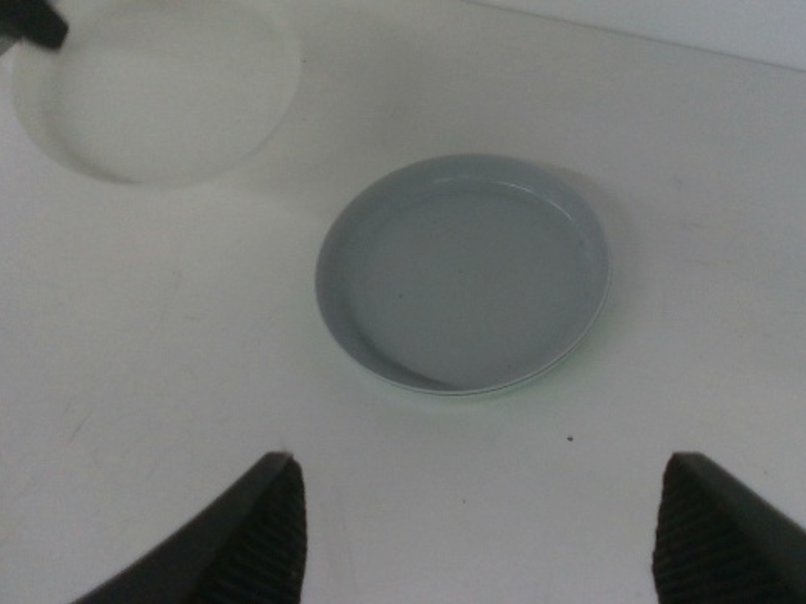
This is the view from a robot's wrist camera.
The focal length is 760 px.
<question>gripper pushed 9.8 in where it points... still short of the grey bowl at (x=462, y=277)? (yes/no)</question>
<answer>yes</answer>
